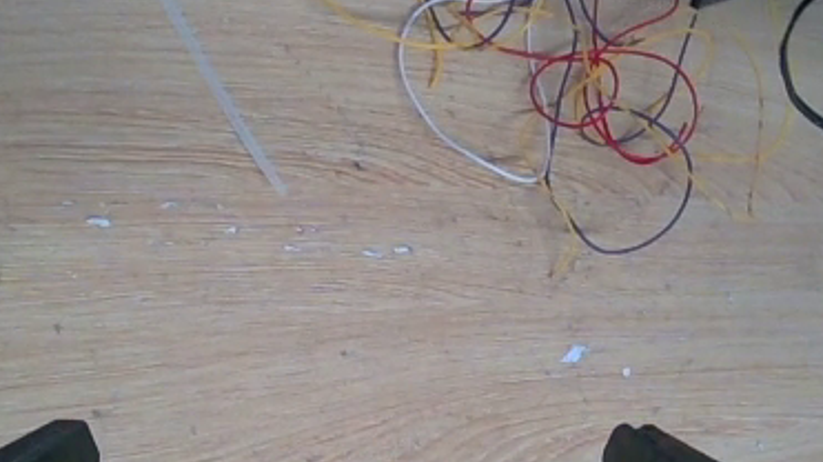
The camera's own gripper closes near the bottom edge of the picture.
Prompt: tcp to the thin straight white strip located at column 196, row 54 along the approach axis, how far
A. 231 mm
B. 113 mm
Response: A

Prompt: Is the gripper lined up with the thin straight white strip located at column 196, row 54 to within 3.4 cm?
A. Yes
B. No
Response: B

